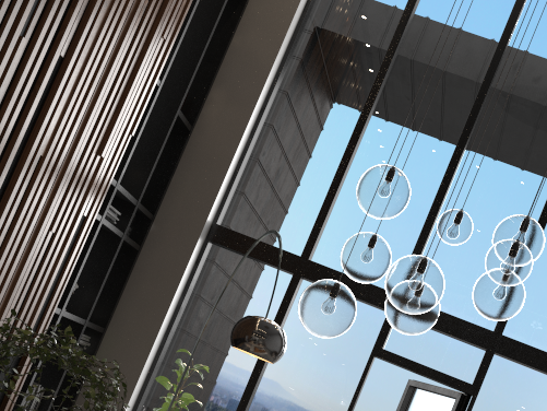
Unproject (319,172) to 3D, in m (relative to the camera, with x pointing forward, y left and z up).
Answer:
(8.31, -0.40, 0.28)

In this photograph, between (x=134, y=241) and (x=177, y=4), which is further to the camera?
(x=134, y=241)

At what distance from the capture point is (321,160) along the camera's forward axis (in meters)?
8.34

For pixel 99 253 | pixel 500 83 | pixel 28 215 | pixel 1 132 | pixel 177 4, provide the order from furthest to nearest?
pixel 500 83 > pixel 99 253 > pixel 177 4 > pixel 28 215 > pixel 1 132

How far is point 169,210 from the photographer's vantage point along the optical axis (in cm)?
815

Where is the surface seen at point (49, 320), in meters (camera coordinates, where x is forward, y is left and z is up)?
(6.48, 1.51, -0.78)

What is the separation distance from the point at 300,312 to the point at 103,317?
4.45m

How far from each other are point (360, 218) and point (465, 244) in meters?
0.91

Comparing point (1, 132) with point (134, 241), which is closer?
point (1, 132)

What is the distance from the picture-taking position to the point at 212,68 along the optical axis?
27.5 feet

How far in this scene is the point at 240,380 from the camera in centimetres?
793

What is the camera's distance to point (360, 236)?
4405mm

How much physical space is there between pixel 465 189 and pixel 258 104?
1893mm

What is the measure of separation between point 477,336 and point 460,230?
3.51 metres

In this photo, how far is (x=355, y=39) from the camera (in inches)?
338

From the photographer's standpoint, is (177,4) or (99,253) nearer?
(177,4)

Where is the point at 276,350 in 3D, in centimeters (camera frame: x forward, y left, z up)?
(516, -2, -78)

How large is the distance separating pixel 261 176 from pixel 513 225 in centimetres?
453

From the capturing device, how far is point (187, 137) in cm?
825

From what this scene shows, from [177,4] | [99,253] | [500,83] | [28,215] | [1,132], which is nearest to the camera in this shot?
[1,132]

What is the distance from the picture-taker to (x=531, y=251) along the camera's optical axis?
3.99 metres

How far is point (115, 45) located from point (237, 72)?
2.36 metres

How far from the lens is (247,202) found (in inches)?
329
